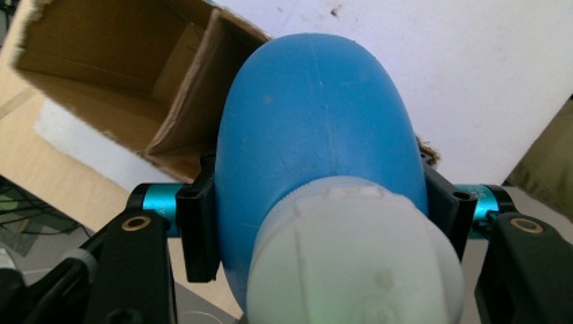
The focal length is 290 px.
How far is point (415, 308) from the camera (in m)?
0.05
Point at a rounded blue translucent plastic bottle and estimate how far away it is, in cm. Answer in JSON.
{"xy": [315, 123], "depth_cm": 8.1}
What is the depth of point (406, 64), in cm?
31.3
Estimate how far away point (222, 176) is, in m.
0.09
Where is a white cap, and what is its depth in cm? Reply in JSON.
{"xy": [354, 263], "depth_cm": 5.3}
